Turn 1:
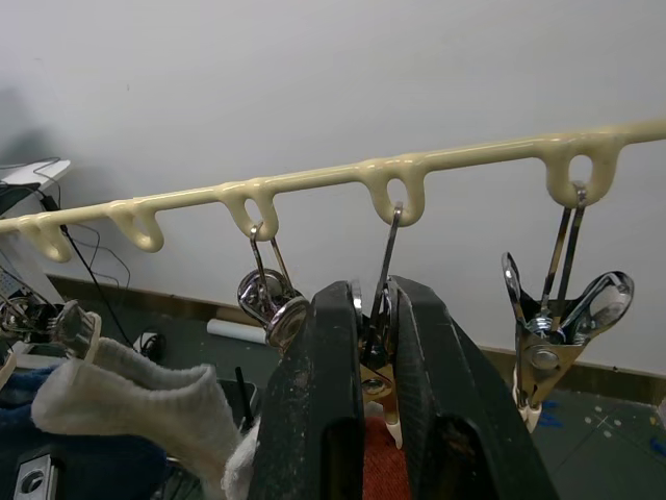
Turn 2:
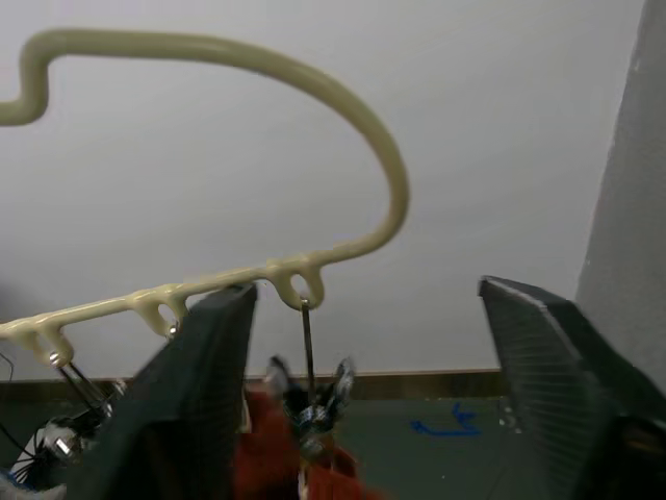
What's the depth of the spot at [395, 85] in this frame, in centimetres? approximately 63.5 centimeters
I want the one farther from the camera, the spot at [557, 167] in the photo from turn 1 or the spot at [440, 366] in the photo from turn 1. the spot at [557, 167] in the photo from turn 1
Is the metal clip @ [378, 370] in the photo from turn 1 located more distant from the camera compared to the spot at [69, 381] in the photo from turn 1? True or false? false
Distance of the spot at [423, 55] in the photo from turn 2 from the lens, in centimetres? approximately 61.1 centimeters
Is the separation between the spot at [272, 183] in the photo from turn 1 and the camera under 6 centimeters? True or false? false
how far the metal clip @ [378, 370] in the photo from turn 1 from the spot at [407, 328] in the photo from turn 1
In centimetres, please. approximately 2.3 centimeters
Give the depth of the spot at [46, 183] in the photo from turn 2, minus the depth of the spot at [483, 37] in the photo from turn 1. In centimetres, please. 18.3 centimeters
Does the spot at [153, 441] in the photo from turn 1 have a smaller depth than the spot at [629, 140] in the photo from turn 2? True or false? true
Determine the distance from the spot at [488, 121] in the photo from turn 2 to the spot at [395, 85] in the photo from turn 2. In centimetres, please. approximately 16.3 centimeters
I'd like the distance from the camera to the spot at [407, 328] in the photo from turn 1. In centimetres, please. approximately 8.2 centimeters
